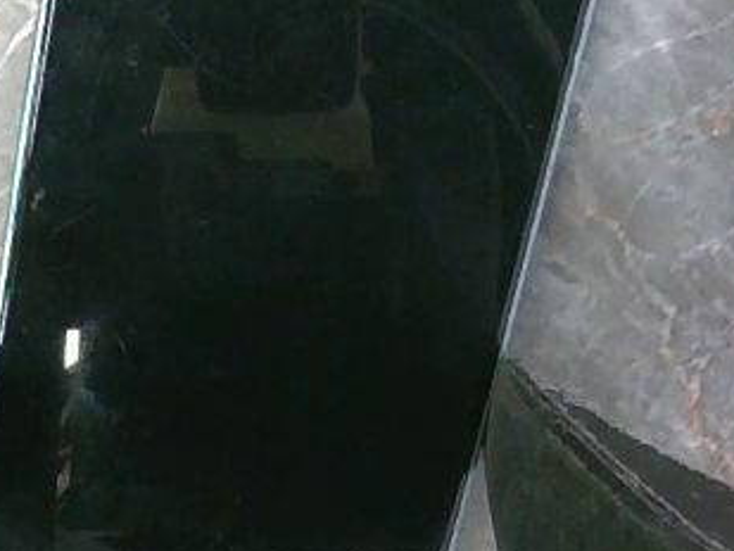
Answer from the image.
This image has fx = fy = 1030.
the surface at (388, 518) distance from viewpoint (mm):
90
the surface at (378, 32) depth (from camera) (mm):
137
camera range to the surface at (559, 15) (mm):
140
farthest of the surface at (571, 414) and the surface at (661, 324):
surface at (661, 324)
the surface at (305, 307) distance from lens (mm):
145
